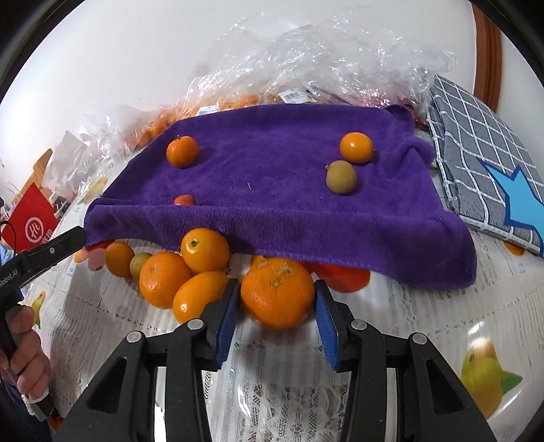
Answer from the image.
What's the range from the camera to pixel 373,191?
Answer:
16.6 centimeters
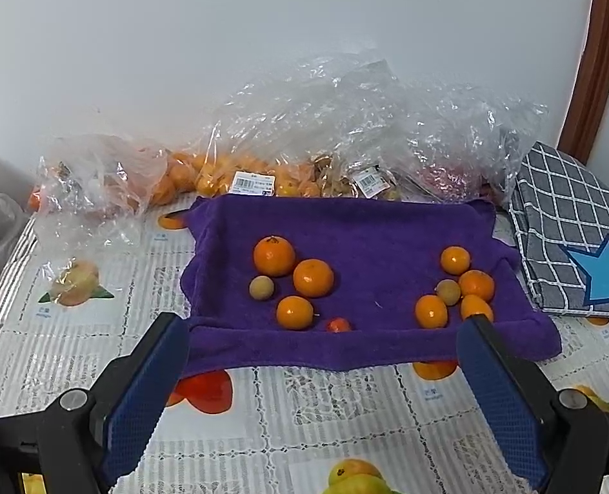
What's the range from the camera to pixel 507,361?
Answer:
8.8 centimeters
